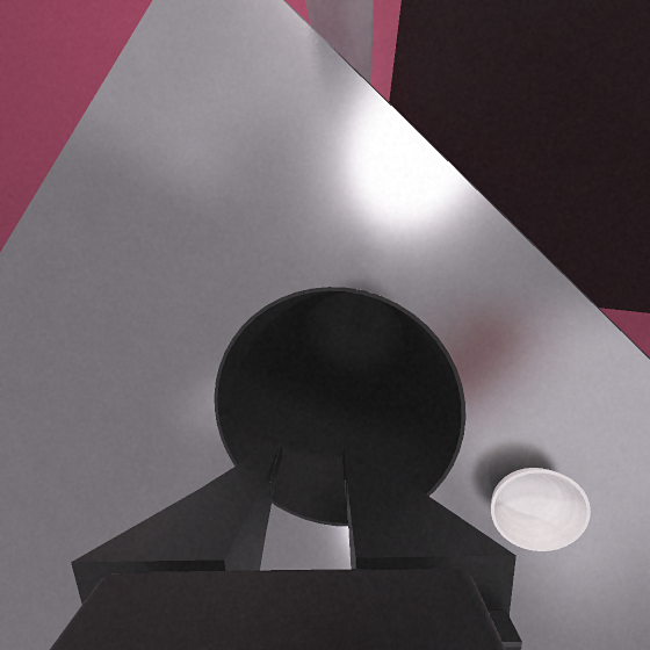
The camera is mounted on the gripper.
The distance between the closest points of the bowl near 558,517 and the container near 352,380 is 140 millimeters.
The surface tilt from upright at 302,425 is 2 degrees.
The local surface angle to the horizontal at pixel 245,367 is 88 degrees.
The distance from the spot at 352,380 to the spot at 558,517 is 247 millimeters.
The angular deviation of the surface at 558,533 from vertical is 30 degrees.
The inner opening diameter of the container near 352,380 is 118 millimeters.
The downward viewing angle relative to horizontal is 78 degrees.
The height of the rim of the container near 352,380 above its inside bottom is 161 millimeters.
